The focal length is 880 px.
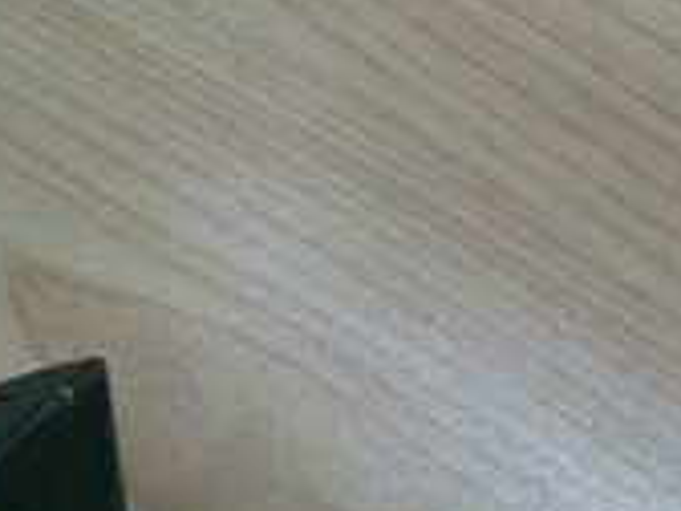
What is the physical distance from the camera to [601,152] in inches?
4.63

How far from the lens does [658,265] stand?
107mm

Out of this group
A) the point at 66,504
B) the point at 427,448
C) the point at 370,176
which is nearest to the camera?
the point at 66,504

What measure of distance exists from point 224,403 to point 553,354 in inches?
1.55

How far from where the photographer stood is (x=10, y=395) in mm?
78

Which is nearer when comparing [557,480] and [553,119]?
[557,480]

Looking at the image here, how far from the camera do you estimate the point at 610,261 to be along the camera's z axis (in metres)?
0.109

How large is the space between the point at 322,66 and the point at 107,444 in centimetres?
6.9

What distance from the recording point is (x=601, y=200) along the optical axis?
11.4cm

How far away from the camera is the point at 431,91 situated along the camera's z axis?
0.417ft

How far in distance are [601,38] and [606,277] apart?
41mm

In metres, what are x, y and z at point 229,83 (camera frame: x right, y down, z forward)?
(-0.015, -0.024, 0.133)

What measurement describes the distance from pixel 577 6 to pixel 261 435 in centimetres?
7.9

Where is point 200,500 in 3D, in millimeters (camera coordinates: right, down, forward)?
(-15, 28, 100)

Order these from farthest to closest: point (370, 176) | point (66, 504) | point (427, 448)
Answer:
point (370, 176), point (427, 448), point (66, 504)

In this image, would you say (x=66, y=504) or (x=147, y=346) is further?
(x=147, y=346)

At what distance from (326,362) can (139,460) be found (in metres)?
0.024

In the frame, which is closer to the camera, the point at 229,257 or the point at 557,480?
the point at 557,480

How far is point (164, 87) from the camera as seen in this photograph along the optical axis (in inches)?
5.27

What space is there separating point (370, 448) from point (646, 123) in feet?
0.194

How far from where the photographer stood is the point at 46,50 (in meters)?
0.140

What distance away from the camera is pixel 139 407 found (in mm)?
107

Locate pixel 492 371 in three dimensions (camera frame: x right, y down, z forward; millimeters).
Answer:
(18, 14, 103)
